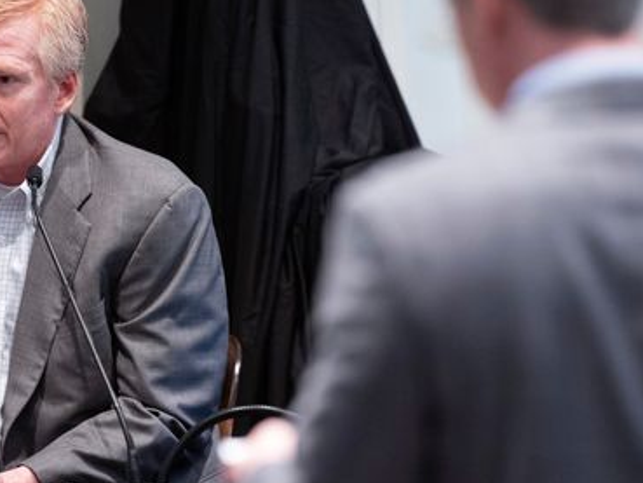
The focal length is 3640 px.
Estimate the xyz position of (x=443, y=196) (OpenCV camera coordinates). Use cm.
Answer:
(8, -3, 232)

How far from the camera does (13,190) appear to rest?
18.0ft

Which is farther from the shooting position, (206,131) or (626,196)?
(206,131)

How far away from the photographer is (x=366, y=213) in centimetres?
232

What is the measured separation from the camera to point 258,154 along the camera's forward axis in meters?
7.11

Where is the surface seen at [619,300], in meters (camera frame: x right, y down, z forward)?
(0.19, 0.04, 2.35)

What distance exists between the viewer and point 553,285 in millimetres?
2314

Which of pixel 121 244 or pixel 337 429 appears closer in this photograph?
pixel 337 429

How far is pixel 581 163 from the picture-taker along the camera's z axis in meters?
2.35

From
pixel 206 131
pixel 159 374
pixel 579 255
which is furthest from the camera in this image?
pixel 206 131

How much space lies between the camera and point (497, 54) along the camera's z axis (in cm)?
245

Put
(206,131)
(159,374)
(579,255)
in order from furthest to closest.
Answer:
(206,131) → (159,374) → (579,255)

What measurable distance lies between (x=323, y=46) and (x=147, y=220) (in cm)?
195

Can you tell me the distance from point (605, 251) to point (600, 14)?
6.7 inches

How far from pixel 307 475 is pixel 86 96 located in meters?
5.10

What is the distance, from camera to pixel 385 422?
234cm

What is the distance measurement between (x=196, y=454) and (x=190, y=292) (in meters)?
0.25

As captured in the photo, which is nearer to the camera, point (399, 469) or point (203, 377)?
point (399, 469)

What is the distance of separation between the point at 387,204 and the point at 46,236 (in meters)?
2.57

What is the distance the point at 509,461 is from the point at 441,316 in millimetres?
118

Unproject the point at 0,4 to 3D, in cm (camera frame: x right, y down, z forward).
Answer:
(-47, -35, 536)

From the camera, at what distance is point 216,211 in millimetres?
7223

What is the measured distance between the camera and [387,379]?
91.2 inches
